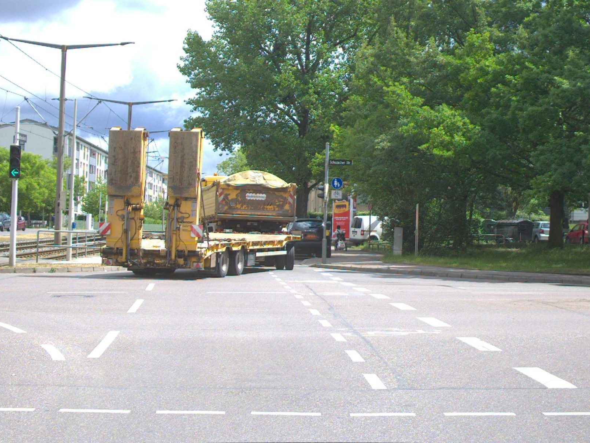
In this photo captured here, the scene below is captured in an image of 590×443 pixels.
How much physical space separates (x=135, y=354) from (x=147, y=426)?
4249 mm

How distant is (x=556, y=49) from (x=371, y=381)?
26977 mm

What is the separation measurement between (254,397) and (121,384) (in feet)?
4.00

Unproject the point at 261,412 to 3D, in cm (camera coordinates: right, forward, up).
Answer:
(-24, 937, -140)

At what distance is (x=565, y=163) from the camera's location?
35957 millimetres

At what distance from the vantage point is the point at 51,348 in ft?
43.7

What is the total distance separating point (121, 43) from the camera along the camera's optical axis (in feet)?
199

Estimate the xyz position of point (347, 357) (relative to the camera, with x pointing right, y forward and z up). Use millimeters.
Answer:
(537, 13028, -1390)

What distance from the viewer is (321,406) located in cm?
971

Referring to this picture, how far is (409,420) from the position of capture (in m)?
9.10

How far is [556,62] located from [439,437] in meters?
34.8

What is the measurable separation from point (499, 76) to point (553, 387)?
33.3 m

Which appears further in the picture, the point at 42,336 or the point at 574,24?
the point at 574,24

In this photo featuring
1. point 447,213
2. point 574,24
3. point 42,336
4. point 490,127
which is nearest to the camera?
point 42,336

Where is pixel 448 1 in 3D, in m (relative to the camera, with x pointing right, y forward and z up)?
(5.86, 48.14, 8.33)

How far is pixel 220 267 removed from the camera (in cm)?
3054

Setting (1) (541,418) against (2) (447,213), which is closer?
(1) (541,418)

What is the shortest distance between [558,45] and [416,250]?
13654mm

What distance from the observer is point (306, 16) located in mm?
79125

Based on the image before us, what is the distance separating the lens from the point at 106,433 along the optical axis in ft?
27.6

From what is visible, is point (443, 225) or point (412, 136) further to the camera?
point (443, 225)

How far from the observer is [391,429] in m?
8.69

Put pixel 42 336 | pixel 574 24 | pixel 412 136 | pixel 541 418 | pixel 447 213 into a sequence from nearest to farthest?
pixel 541 418, pixel 42 336, pixel 574 24, pixel 412 136, pixel 447 213
